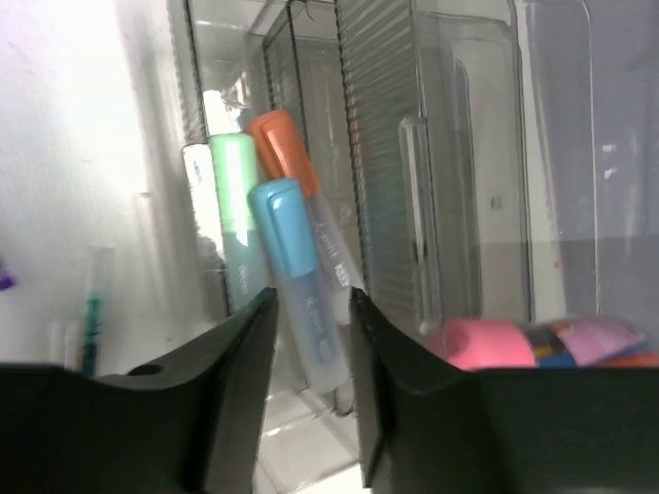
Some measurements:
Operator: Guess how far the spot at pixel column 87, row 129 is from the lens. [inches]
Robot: 8.9 in.
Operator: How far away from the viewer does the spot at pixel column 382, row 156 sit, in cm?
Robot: 15.7 cm.
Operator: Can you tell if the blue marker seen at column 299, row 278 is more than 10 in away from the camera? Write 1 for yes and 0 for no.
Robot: 0
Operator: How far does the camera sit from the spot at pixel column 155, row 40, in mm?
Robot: 237 mm.
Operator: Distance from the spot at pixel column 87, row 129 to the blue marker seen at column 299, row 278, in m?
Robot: 0.150 m.
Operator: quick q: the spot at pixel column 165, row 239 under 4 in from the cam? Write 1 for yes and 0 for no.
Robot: 0
